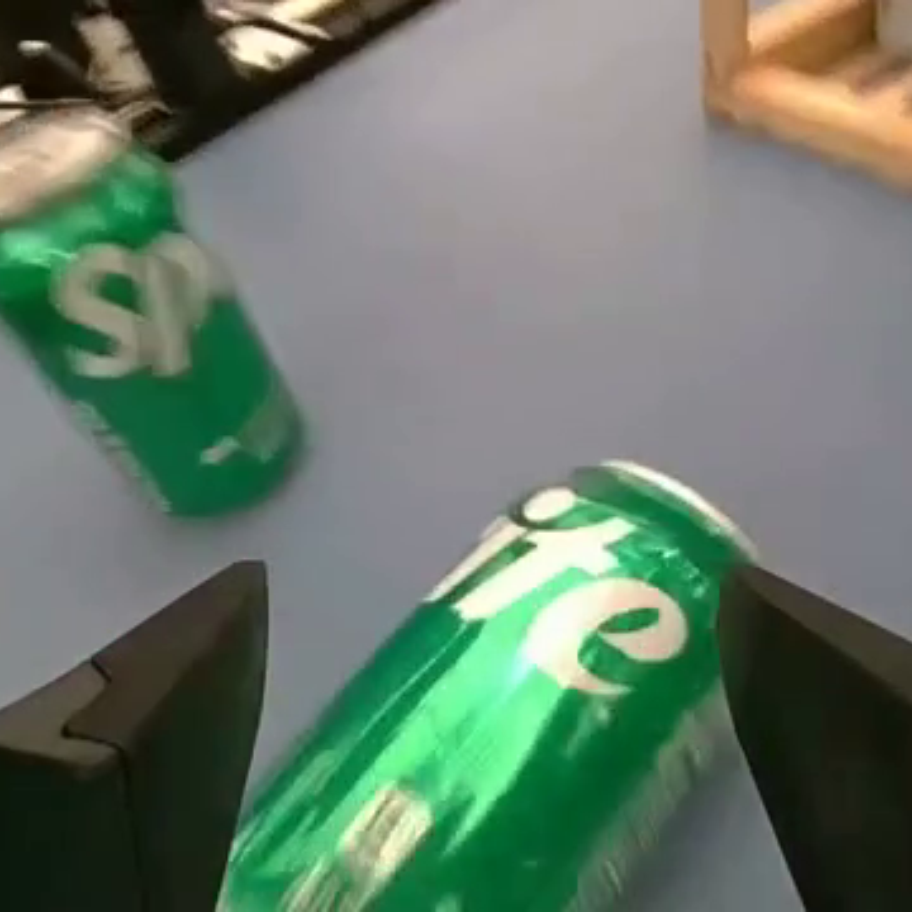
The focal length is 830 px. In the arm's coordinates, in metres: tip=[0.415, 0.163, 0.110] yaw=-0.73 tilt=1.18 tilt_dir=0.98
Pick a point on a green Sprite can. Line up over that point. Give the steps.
Green Sprite can: at (492, 771)
Where the gripper would land: (572, 755)
Offset right in the image ≈ -0.014 m
Offset up in the image ≈ -0.003 m
Image right, in the arm's axes = (cos(yaw), sin(yaw)) = (cos(-0.73), sin(-0.73)) = (0.745, -0.667)
Image up, in the arm's axes = (-sin(yaw), cos(yaw)) = (0.667, 0.745)
Move = offset right · image right + offset up · image up = -0.014 · (0.745, -0.667) + (-0.003) · (0.667, 0.745) = (-0.012, 0.007) m
New position = tip + move = (0.415, 0.163) + (-0.012, 0.007) = (0.403, 0.170) m
Length of the move = √((-0.012)² + 0.007²) = 0.014 m
Lined up before the move (within 0.02 m)? 0.014 < 0.02, so yes
